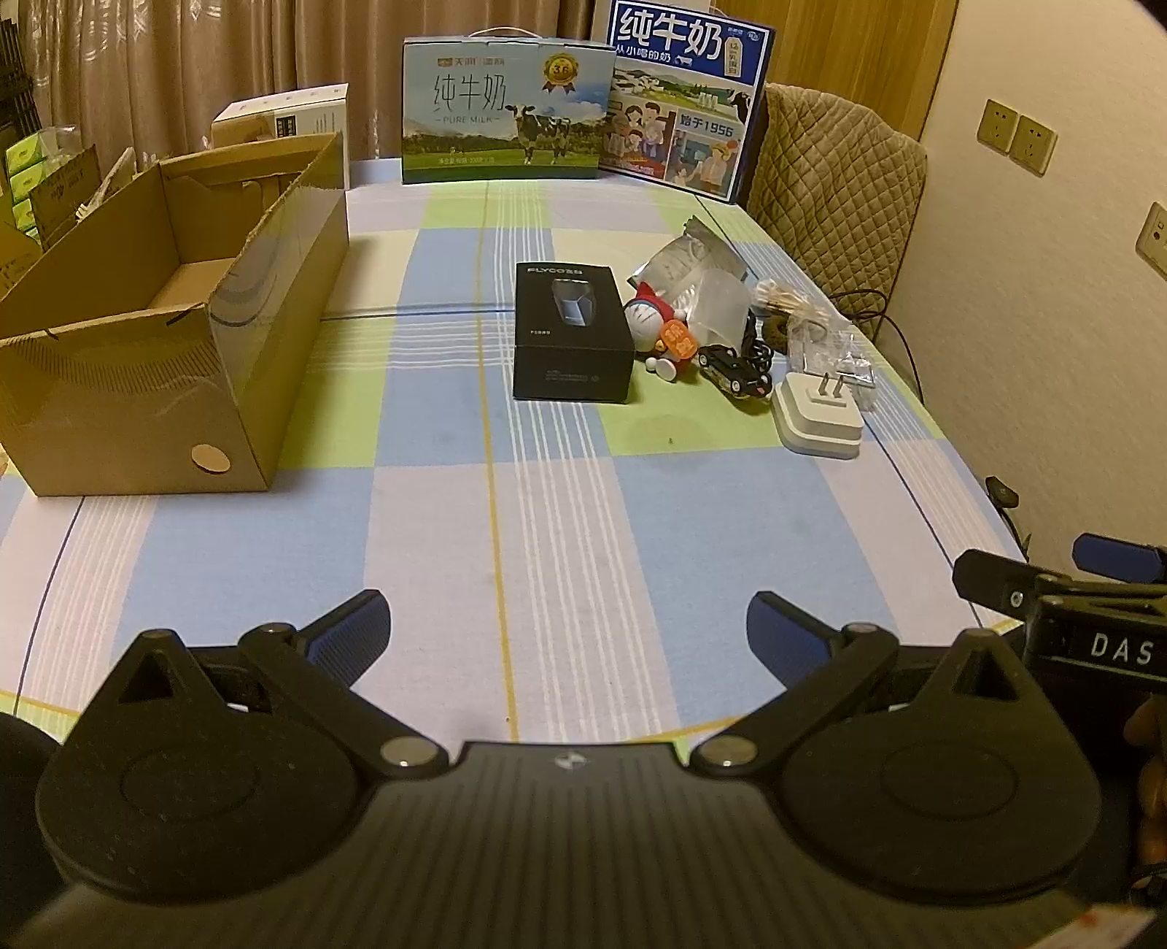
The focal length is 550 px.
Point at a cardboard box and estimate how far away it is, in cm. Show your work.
Location: (573, 337)
Edge pixels: (516, 330), (630, 333)
Size in pixels = sqrt((630 - 516)^2 + (333 - 330)^2) = 114 px
Physical size ≈ 7.7 cm
Depth = focal length * physical size / size in pixels = 550 * 7.7 / 114 = 37.1 cm
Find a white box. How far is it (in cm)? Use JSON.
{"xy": [313, 110], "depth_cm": 50.8}
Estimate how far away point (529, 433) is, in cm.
34.5
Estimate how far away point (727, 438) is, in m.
0.362
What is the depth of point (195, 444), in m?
0.247
